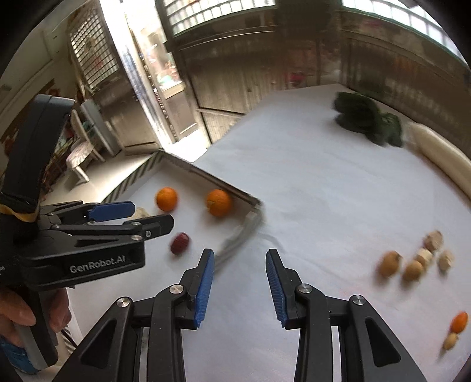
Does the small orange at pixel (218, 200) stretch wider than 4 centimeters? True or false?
False
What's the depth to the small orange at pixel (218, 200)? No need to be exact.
Around 20 centimeters
